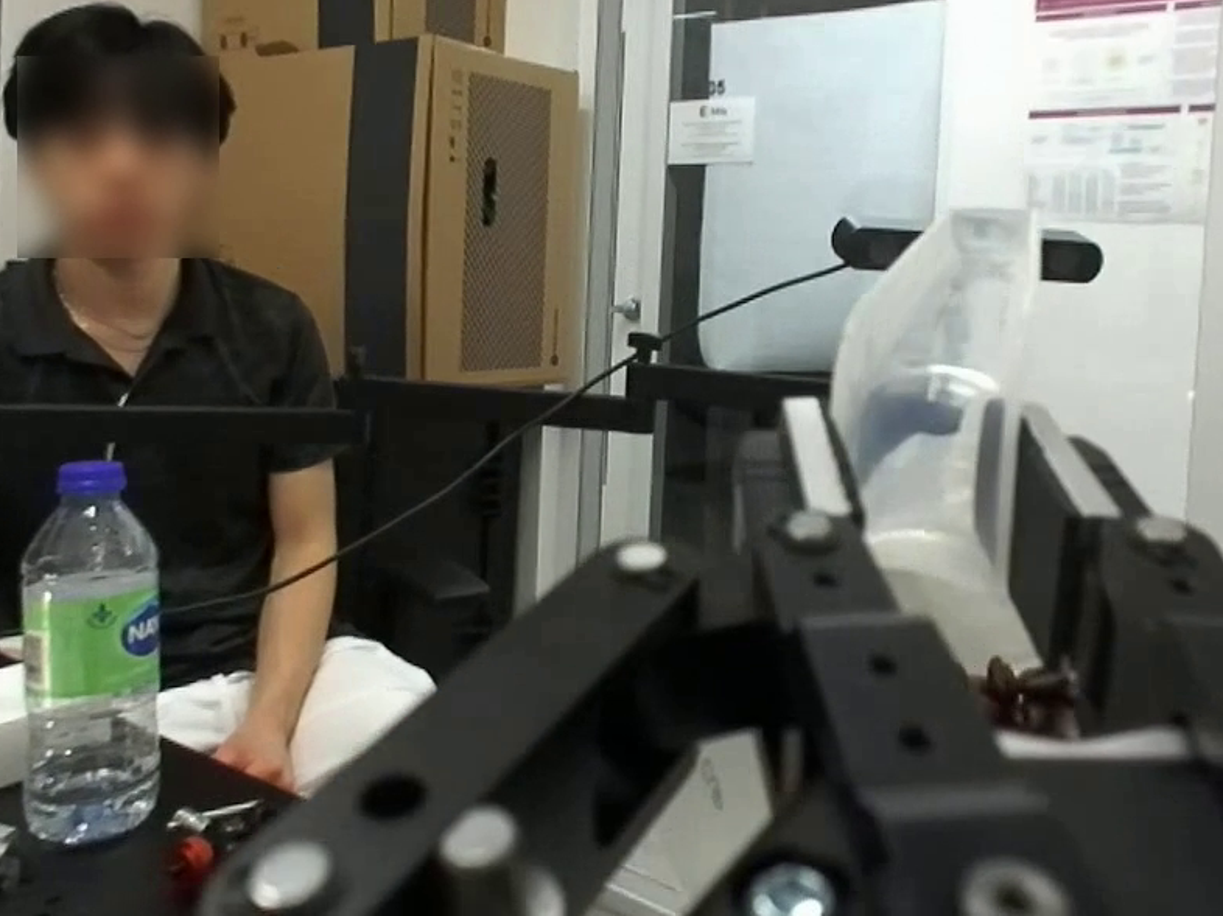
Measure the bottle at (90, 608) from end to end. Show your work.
True size ≈ 21.1 cm
Endpoints: (89, 462), (92, 842)
Size in the image = √((92 − 89)² + (842 − 462)²) = 380 px
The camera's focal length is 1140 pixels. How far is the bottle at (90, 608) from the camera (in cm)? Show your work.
Distance from the camera = focal length × true size ÷ size in the image = 1140 × 21.1 ÷ 380 = 63.3 cm
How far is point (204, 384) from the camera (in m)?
1.635
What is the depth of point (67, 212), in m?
1.499
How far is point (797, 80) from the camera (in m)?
3.201
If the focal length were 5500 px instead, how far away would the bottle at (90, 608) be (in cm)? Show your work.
Distance from the camera = focal length × true size ÷ size in the image = 5500 × 21.1 ÷ 380 = 305.4 cm
